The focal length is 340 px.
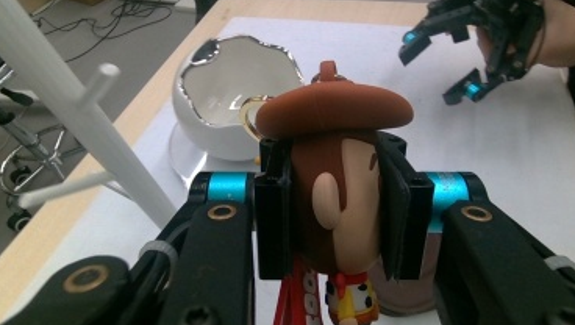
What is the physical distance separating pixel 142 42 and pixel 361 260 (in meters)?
1.986

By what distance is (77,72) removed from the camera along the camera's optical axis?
5.567 feet

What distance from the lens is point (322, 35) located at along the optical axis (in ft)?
1.757

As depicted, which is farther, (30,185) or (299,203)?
(30,185)

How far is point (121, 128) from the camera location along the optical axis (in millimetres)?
479

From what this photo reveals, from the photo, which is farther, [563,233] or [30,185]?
[30,185]

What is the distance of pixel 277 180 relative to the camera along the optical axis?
8.1 centimetres

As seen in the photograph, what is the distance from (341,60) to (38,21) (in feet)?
7.798

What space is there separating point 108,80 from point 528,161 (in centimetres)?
38.5

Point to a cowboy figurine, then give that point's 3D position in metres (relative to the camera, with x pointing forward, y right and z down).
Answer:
(336, 172), at (0.083, 0.012, 0.002)

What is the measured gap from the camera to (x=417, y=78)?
443mm

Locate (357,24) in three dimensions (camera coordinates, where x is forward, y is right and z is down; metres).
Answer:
(0.543, 0.114, -0.225)

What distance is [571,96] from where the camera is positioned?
0.412 m

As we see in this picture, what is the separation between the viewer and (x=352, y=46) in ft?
1.659

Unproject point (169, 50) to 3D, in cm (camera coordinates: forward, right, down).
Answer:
(171.8, -59.2, -56.3)

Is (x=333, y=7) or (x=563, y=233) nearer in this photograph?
(x=563, y=233)

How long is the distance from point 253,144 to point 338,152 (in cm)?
24.6

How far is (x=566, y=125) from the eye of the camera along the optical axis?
1.203 ft
